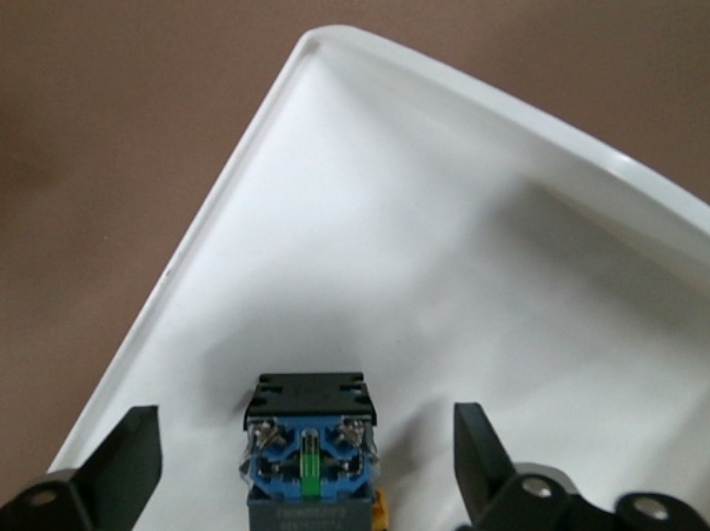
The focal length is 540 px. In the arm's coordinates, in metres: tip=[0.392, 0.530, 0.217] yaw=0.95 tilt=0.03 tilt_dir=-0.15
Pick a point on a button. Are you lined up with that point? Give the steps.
Button: pixel (308, 459)
Going straight down, the gripper lands at: (306, 415)
Gap right in the picture ≈ 0.002 m
Gap up in the picture ≈ 0.001 m
Picture right, in the arm's axes = (cos(yaw), sin(yaw)) = (cos(0.95), sin(0.95)) = (0.582, 0.813)
Picture up, in the arm's axes = (-sin(yaw), cos(yaw)) = (-0.813, 0.582)
Move = gap right × picture right + gap up × picture up = 0.002 × (0.582, 0.813) + 0.001 × (-0.813, 0.582) = (0.000, 0.002) m
New position = tip + move = (0.392, 0.530) + (0.000, 0.002) = (0.392, 0.532) m
Length of the move = √(0.000² + 0.002²) = 0.002 m
Lined up (within 0.02 m)? 0.002 < 0.02, so yes
